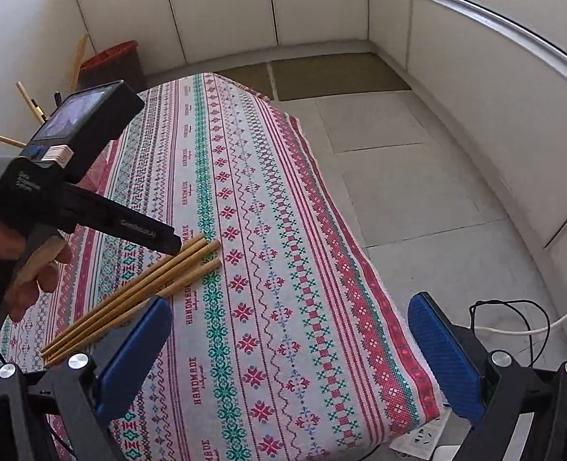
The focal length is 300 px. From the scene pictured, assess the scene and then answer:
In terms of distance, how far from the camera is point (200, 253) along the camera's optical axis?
281 mm

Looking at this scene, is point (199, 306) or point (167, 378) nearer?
point (167, 378)

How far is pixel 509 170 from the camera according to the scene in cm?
48.8

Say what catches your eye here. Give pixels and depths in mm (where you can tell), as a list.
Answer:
- chopsticks [142,292]: 260 mm
- black wire [549,326]
- orange-brown basket [113,62]: 787 mm

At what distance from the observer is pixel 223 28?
0.990m

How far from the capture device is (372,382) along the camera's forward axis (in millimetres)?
193

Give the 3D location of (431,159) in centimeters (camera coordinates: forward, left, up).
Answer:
(69.7, -39.0, 18.6)

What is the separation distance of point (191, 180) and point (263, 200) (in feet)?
0.344

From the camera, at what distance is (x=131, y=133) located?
451 millimetres

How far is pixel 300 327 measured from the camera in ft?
0.750

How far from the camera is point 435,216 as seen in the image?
0.588 m

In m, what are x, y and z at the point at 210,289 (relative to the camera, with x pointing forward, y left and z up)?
(0.261, 0.067, -0.054)

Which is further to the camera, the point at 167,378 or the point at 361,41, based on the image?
the point at 361,41

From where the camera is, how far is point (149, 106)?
1.610ft

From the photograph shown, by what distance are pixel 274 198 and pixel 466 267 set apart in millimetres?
435

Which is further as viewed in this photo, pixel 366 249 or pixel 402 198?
pixel 402 198

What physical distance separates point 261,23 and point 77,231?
1.095 metres

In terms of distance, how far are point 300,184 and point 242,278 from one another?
0.126 m
